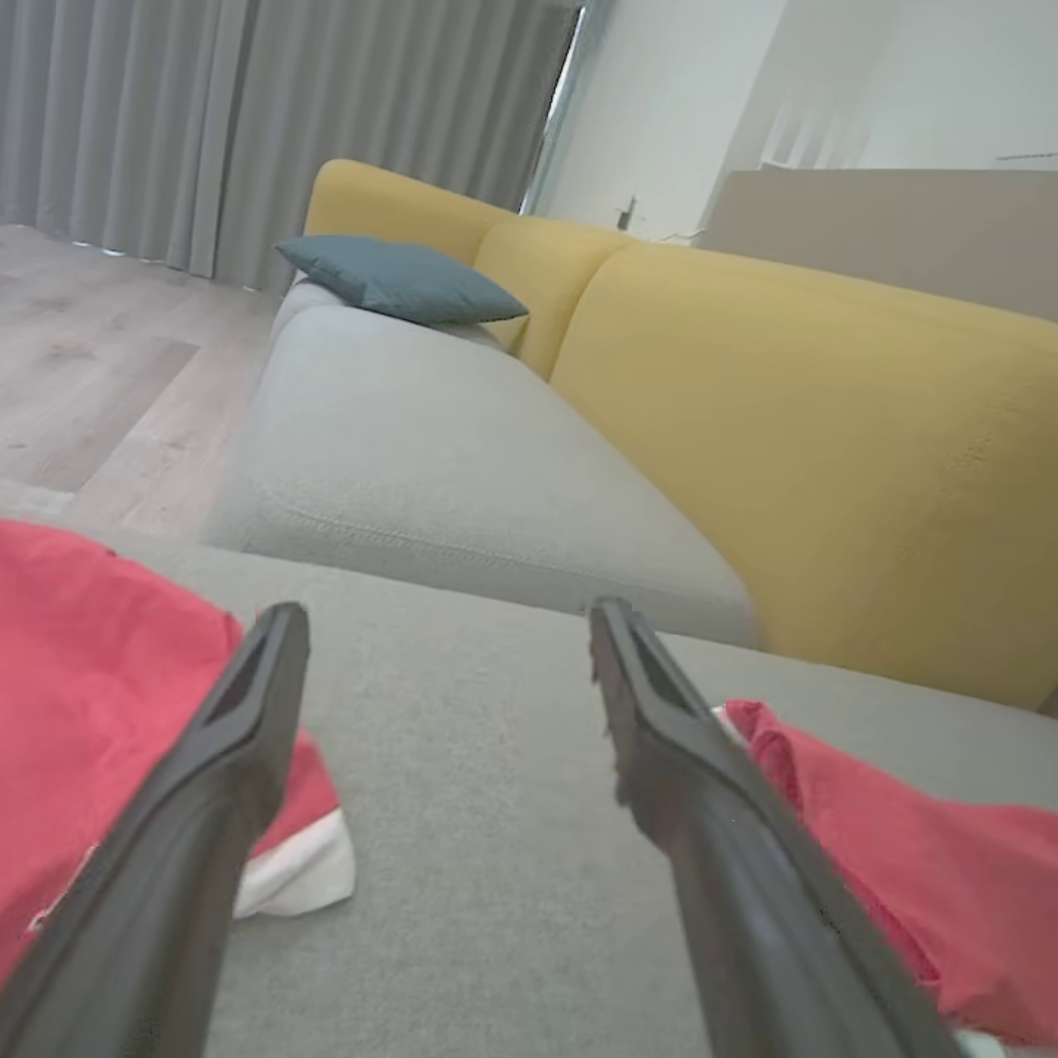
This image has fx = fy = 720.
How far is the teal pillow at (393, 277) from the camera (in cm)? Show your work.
Physical span ≈ 64.2 cm
Edges: (278, 248), (527, 311)
Span in pixels = √((527 − 278)² + (311 − 248)²) = 257 px
Depth = focal length × physical span / span in pixels = 720 × 64.2 / 257 = 179.9 cm
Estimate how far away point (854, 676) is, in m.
0.549
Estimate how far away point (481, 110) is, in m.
3.317
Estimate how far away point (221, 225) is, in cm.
339.3
